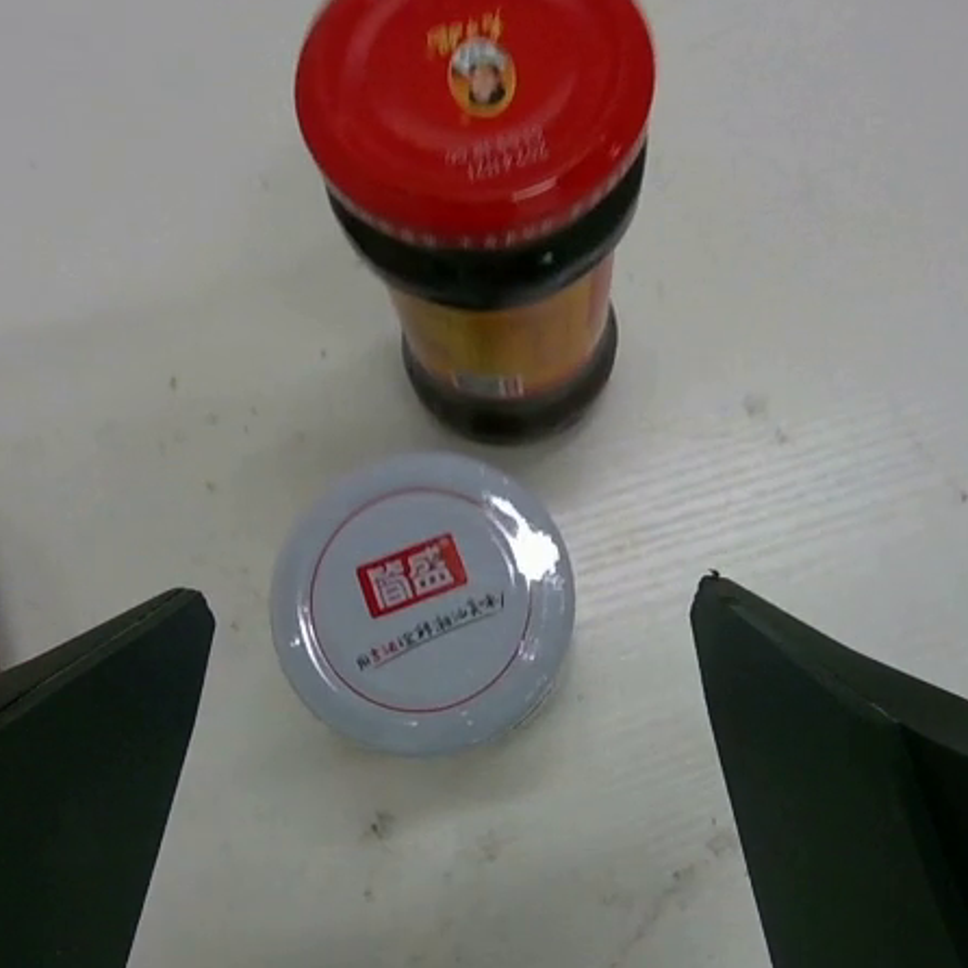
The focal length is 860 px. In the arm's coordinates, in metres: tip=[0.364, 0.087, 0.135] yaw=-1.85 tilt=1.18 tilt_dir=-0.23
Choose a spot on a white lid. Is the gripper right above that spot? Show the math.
White lid: at (422, 589)
Going straight down, the gripper lands at: (465, 623)
Error right in the image ≈ -0.009 m
Error up in the image ≈ 0.007 m
Image right, in the arm's axes = (cos(yaw), sin(yaw)) = (cos(-1.85), sin(-1.85)) = (-0.276, -0.961)
Image up, in the arm's axes = (-sin(yaw), cos(yaw)) = (0.961, -0.276)
Move = error right × image right + error up × image up = -0.009 × (-0.276, -0.961) + 0.007 × (0.961, -0.276) = (0.009, 0.007) m
New position = tip + move = (0.364, 0.087) + (0.009, 0.007) = (0.373, 0.094) m
Distance to move = √(0.009² + 0.007²) = 0.011 m
Lined up (within 0.02 m)? 0.011 < 0.02, so yes
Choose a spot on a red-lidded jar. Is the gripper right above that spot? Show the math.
Red-lidded jar: at (476, 100)
Going straight down, the gripper lands at: (465, 623)
Error right in the image ≈ 0.009 m
Error up in the image ≈ 0.086 m
Image right, in the arm's axes = (cos(yaw), sin(yaw)) = (cos(-1.85), sin(-1.85)) = (-0.276, -0.961)
Image up, in the arm's axes = (-sin(yaw), cos(yaw)) = (0.961, -0.276)
Move = error right × image right + error up × image up = 0.009 × (-0.276, -0.961) + 0.086 × (0.961, -0.276) = (0.080, -0.032) m
New position = tip + move = (0.364, 0.087) + (0.080, -0.032) = (0.444, 0.055) m
Distance to move = √(0.080² + (-0.032)²) = 0.086 m
Lined up (within 0.02 m)? 0.086 ≥ 0.02, so no
